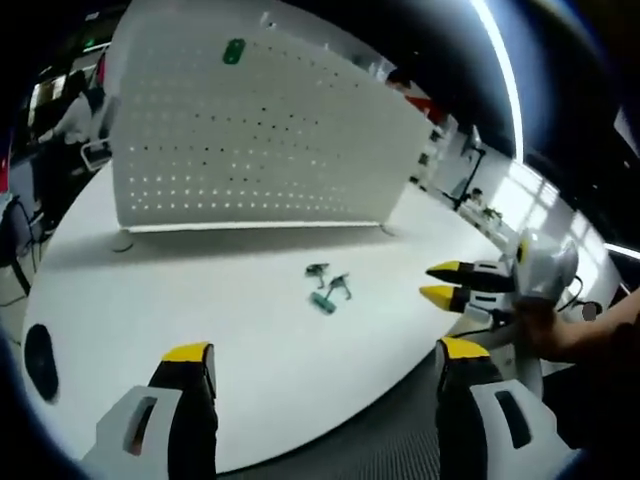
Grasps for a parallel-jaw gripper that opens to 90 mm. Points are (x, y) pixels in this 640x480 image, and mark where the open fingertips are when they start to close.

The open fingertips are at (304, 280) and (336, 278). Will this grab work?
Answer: No

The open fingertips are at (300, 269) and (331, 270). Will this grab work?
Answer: Yes

